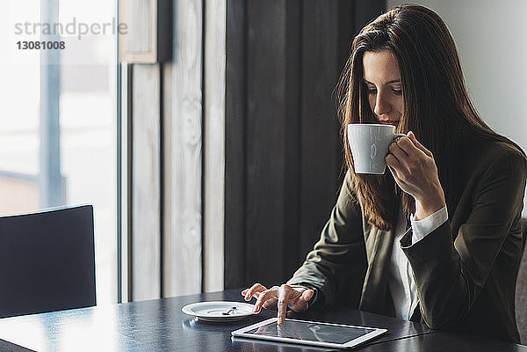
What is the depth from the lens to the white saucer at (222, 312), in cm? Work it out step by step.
Edge pixels: (181, 311), (253, 311)
True span parallel to the image plane: about 14.9 cm
Span in the image = 253 - 181 = 72 px
Focal length: about 1540 px
Depth = focal length * true span / span in the image = 1540 * 14.9 / 72 = 318.7 cm
